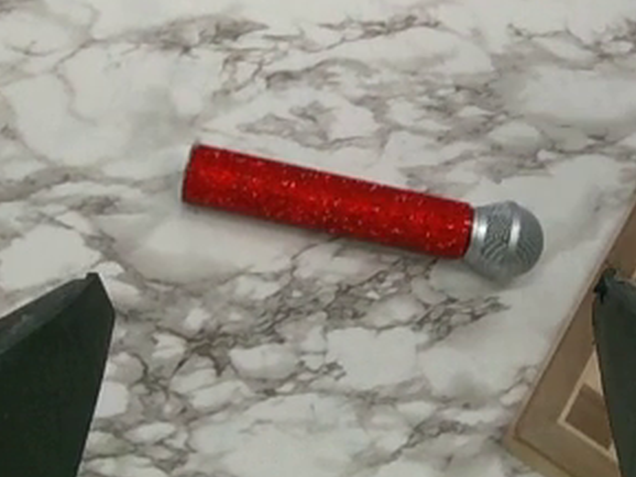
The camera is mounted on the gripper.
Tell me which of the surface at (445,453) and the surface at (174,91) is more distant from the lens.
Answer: the surface at (174,91)
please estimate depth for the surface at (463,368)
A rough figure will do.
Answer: 540 millimetres
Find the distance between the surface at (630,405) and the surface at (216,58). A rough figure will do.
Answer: 542 millimetres
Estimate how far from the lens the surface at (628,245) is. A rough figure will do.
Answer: 579 millimetres
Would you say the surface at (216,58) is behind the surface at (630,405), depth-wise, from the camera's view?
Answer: yes
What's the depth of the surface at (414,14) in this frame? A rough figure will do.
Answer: 691 millimetres
